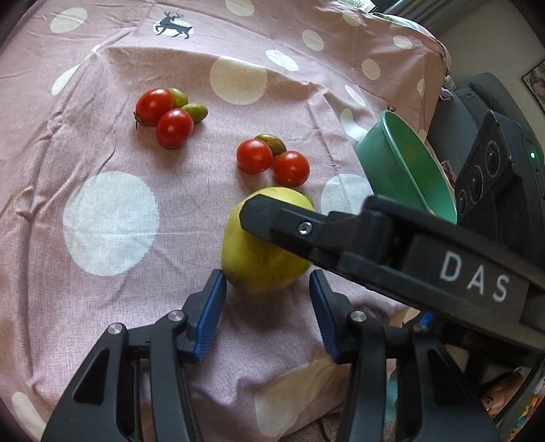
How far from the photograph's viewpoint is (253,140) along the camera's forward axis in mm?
161

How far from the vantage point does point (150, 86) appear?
0.147 meters

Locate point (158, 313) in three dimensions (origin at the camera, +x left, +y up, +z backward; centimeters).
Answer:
(6.3, -5.1, -10.0)

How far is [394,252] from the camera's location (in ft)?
0.133

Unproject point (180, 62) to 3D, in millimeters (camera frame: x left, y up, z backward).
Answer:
(92, 159, -157)

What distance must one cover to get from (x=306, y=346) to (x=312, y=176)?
5.72 inches

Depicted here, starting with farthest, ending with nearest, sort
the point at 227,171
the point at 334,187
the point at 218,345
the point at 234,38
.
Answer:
1. the point at 234,38
2. the point at 334,187
3. the point at 227,171
4. the point at 218,345

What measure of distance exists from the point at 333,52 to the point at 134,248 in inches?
23.33

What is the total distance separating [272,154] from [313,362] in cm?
16.4

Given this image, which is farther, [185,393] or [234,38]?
[234,38]

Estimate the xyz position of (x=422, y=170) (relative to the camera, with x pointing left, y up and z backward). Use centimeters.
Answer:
(-25.8, 8.7, -29.7)

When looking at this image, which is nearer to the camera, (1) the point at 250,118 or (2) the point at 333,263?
(2) the point at 333,263

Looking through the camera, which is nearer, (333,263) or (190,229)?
(333,263)

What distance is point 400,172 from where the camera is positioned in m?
0.175

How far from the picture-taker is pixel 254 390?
0.268 ft

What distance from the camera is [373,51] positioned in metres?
0.435

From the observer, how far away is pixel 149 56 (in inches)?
5.40

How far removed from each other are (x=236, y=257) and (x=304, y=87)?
0.233 meters

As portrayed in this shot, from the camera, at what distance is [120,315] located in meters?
0.087

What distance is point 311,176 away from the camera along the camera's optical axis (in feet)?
0.644

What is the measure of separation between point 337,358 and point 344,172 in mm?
175

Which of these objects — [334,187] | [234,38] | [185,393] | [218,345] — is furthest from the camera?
[234,38]

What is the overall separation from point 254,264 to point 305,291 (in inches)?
2.33
